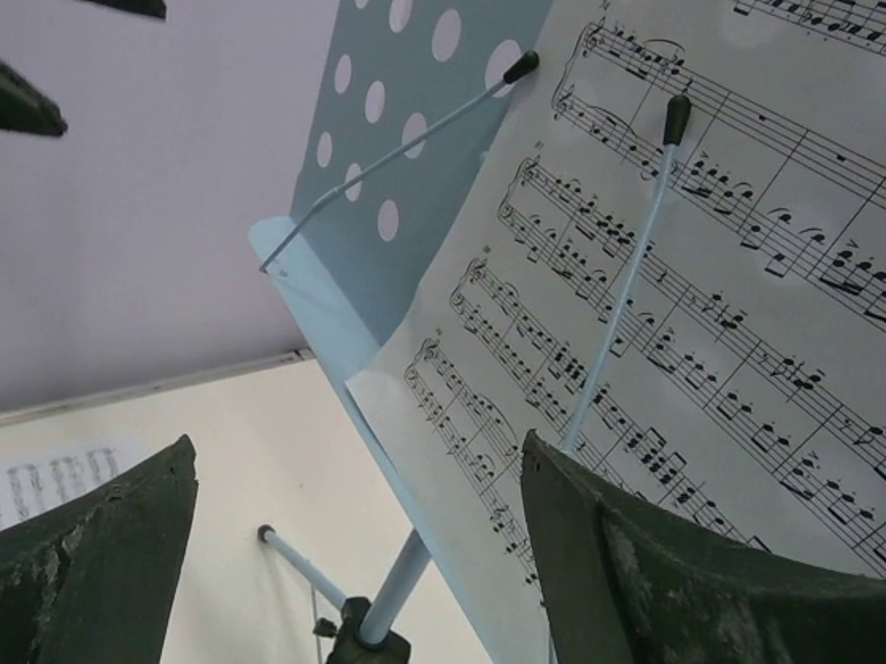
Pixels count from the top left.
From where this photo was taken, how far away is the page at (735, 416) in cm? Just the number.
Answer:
16.2
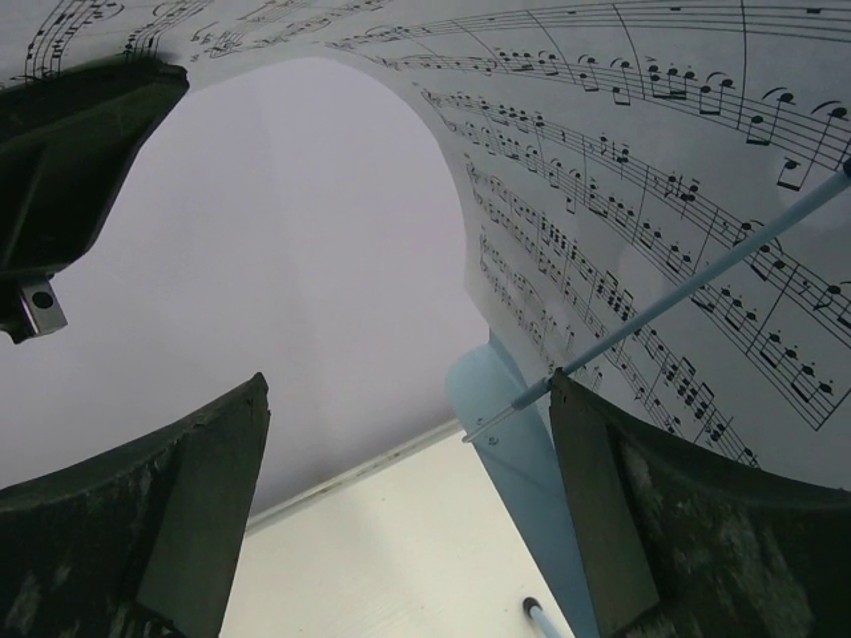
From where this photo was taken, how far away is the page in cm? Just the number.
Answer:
13.6
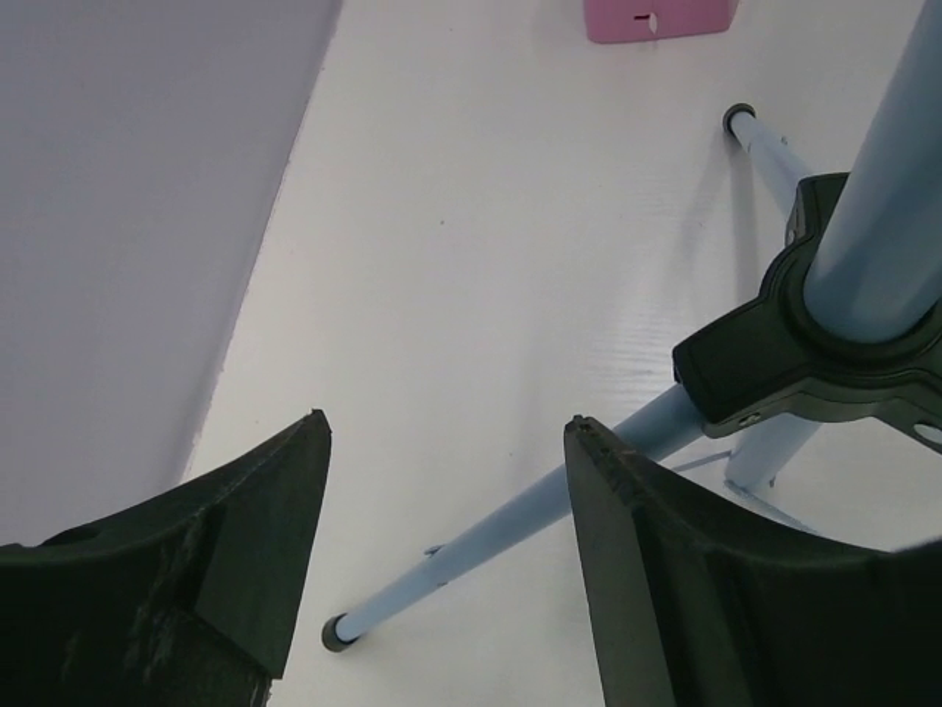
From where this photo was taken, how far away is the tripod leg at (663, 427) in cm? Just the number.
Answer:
14.0
